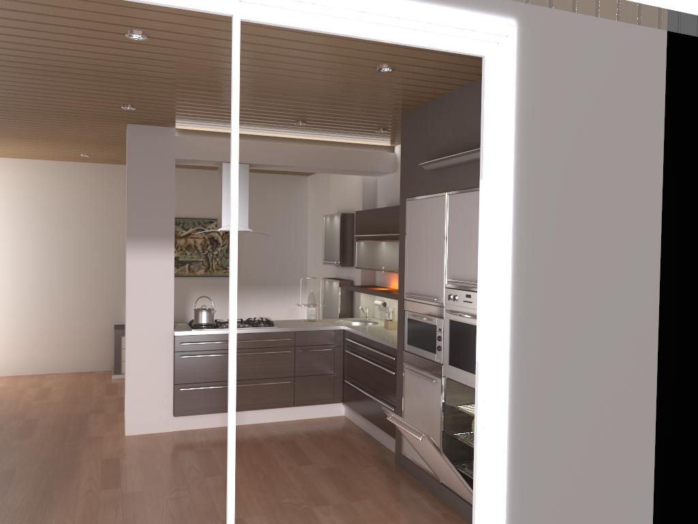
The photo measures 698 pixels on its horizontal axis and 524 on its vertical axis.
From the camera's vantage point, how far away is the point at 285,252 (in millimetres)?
8763

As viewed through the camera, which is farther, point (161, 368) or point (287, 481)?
point (161, 368)

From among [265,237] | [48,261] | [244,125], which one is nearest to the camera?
[244,125]

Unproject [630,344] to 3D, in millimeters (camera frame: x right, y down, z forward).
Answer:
(1297, 378, 2781)

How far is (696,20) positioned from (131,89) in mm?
3301

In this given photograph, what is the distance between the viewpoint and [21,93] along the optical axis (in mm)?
4182

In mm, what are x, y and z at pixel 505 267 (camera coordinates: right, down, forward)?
(653, 24, 2524)

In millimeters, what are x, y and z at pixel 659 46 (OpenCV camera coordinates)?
(1434, -993, 2791)

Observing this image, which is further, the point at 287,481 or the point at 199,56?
the point at 287,481

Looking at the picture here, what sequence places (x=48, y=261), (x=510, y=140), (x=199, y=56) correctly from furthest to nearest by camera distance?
(x=48, y=261)
(x=199, y=56)
(x=510, y=140)

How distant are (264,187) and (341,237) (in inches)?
92.9

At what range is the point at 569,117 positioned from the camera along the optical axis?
262 cm

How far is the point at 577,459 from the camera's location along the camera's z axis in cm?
269

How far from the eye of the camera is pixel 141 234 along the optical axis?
17.3ft

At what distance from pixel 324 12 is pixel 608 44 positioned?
1.32 meters

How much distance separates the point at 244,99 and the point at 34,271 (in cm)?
479

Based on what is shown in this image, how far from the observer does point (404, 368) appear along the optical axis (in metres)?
4.51

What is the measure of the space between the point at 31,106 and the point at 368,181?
10.8 feet

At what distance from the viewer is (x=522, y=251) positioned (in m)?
2.55

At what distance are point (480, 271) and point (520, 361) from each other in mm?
422

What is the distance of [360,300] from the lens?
657 cm

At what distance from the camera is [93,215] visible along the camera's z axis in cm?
781

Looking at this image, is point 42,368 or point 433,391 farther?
point 42,368
